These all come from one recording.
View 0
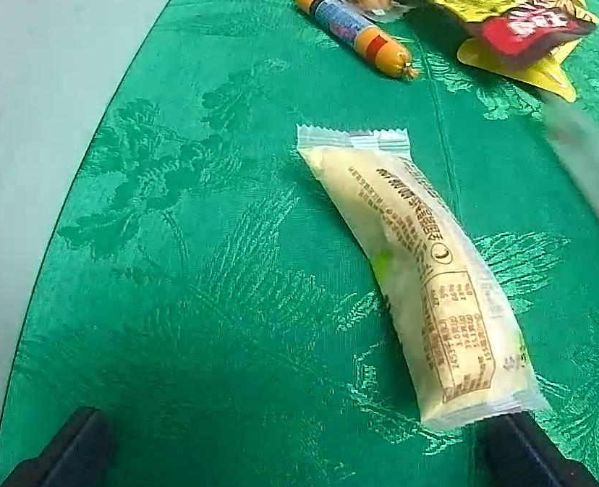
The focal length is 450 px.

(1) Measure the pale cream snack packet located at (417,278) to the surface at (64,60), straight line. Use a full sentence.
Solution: The pale cream snack packet located at (417,278) and the surface at (64,60) sit about 14.6 centimeters from each other.
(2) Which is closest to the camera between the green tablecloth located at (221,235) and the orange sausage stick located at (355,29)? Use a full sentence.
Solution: Weighing the green tablecloth located at (221,235) against the orange sausage stick located at (355,29) for camera distance, the nearer is the green tablecloth.
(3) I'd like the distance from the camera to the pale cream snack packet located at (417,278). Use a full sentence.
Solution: The range from the camera to the pale cream snack packet located at (417,278) is 11.6 centimeters.
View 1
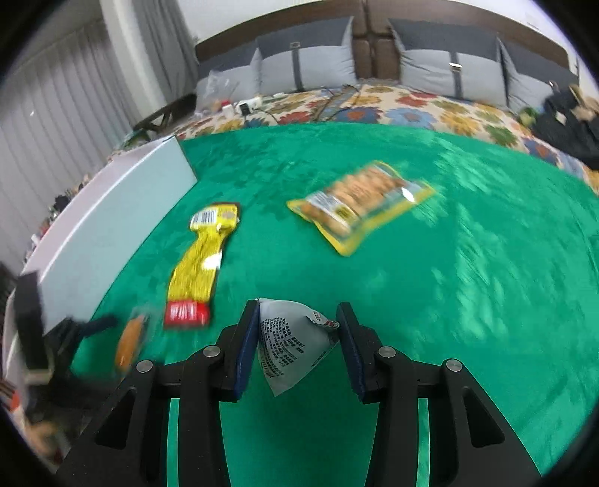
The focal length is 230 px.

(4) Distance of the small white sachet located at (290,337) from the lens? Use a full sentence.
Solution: The small white sachet located at (290,337) lies at roughly 10.1 centimeters from the camera.
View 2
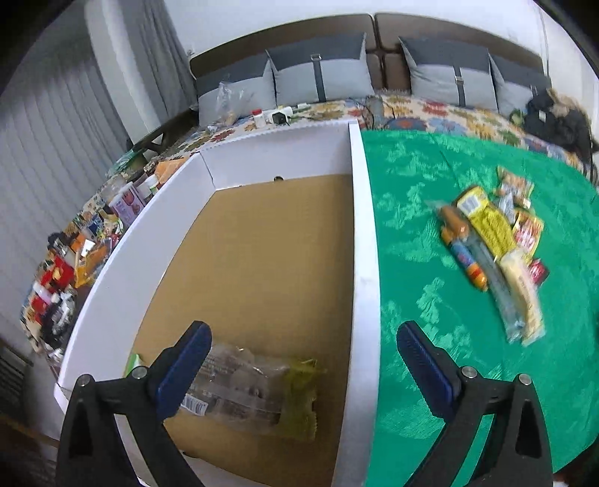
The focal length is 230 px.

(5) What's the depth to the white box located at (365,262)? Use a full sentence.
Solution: The depth of the white box located at (365,262) is 14.1 centimeters.
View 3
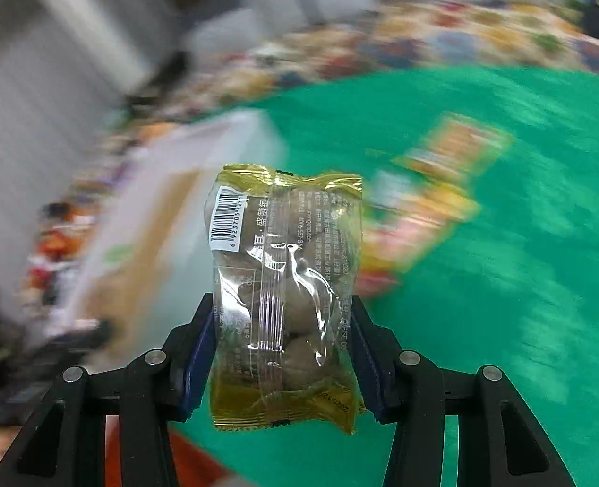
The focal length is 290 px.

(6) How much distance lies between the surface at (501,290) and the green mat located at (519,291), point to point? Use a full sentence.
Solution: The segment joining the surface at (501,290) and the green mat located at (519,291) has a length of 2.2 centimeters.
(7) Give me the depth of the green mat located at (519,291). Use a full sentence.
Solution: Along the camera's viewing axis, the green mat located at (519,291) is 23.8 centimeters out.
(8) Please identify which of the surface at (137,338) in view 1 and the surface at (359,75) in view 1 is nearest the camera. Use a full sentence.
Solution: From the camera's viewpoint, the closer of the surface at (137,338) in view 1 and the surface at (359,75) in view 1 is the surface at (137,338) in view 1.
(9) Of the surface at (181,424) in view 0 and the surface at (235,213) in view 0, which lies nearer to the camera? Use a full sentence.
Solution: In the comparison between the surface at (181,424) in view 0 and the surface at (235,213) in view 0, the closer to the camera is the surface at (181,424) in view 0.
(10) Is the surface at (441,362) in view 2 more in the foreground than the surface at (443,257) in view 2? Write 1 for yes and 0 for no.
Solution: 1
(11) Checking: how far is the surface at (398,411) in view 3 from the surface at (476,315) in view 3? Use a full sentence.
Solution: The Euclidean distance from the surface at (398,411) in view 3 to the surface at (476,315) in view 3 measures 24.2 centimeters.
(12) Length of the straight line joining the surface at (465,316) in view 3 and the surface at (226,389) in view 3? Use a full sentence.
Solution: The surface at (226,389) in view 3 lies at a distance from the surface at (465,316) in view 3 of about 25.2 centimeters.
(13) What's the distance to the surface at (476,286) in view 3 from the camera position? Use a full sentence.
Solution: The scene depth at the surface at (476,286) in view 3 is 26.6 centimeters.
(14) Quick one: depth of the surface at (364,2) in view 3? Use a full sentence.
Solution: The z-distance from the camera to the surface at (364,2) in view 3 is 89.5 centimeters.
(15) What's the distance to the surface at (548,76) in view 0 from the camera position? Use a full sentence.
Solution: The estimated depth of the surface at (548,76) in view 0 from the camera is 18.6 centimeters.
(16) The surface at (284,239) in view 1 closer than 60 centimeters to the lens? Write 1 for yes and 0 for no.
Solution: 1
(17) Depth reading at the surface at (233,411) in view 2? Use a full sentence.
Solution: Looking through the camera, the surface at (233,411) in view 2 is about 17.5 centimeters away.
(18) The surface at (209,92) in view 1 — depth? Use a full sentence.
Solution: The surface at (209,92) in view 1 appears at a camera distance of 114.7 centimeters.
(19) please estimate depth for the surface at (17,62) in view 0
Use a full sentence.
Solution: The scene depth at the surface at (17,62) in view 0 is 11.2 centimeters.
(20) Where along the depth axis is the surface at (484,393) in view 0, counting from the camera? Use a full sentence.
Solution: The photo places the surface at (484,393) in view 0 at a depth of 9.7 centimeters.
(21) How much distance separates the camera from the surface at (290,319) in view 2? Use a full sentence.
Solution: Judging by eye, the surface at (290,319) in view 2 is 23.5 centimeters from the camera.
